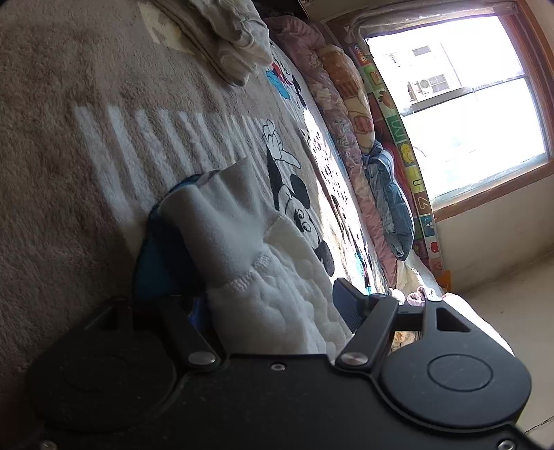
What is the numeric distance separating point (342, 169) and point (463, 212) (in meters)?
1.157

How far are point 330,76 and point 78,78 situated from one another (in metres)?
1.210

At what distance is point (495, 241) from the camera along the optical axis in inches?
57.02

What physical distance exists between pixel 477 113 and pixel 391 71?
27.75 inches

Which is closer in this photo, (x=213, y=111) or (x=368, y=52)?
(x=213, y=111)

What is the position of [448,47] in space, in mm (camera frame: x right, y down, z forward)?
(1144, -1179, 1149)

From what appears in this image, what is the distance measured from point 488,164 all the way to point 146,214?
2.080 meters

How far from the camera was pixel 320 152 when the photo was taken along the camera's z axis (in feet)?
2.304

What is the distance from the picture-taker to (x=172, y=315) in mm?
79

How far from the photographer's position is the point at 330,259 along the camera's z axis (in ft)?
1.307

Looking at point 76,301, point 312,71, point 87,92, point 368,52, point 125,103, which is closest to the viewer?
point 76,301

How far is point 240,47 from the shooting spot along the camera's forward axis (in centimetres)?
24.5

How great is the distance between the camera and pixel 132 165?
120 millimetres

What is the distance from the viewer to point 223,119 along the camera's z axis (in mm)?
233

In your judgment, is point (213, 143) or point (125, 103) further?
point (213, 143)

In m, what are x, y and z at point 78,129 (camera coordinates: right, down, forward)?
(-0.097, -0.045, 0.091)

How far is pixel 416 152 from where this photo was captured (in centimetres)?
143.0

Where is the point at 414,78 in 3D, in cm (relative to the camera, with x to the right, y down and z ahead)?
(90.1, -95.3, 133.5)

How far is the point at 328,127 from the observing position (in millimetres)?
1060

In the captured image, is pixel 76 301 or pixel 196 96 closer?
pixel 76 301

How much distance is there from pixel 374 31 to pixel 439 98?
635 mm

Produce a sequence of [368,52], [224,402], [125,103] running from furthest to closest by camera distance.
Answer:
[368,52], [125,103], [224,402]

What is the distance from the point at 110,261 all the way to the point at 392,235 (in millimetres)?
1294
